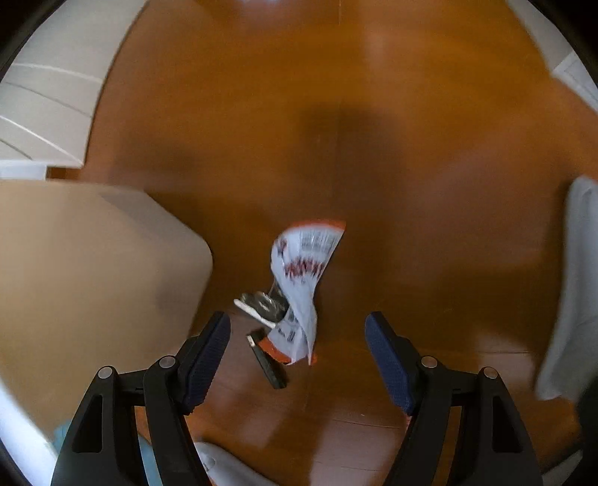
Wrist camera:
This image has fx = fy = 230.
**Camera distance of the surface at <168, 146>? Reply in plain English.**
The depth is 0.267 meters.

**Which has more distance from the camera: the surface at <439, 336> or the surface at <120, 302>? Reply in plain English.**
Farther: the surface at <439, 336>

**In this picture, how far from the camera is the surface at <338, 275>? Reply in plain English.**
The depth is 0.223 meters.

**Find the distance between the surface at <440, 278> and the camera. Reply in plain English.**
0.195 meters or so.

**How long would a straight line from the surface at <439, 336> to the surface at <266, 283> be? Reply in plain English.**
Somewhere around 0.195 meters.

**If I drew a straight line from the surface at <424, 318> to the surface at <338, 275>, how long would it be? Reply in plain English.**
I'd say 0.101 meters.

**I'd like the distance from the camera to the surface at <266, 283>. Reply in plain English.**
0.246 meters or so.

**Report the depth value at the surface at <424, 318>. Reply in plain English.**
It's about 0.204 meters away.

